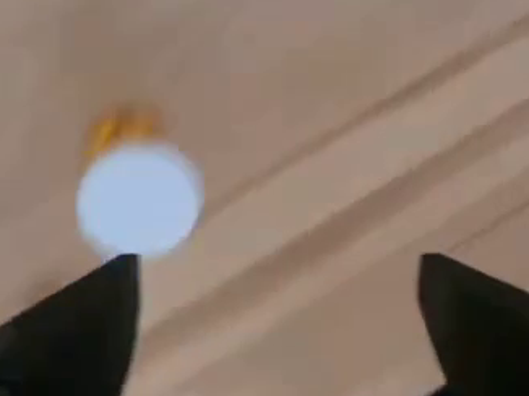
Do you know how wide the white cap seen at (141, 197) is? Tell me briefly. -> 4.7 cm
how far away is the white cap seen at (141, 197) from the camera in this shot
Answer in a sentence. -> It's 19.7 cm away.
